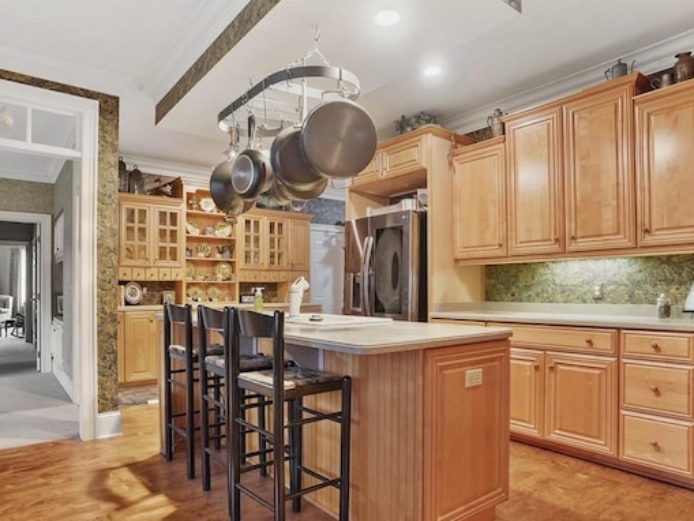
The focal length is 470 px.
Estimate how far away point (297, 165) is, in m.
2.449
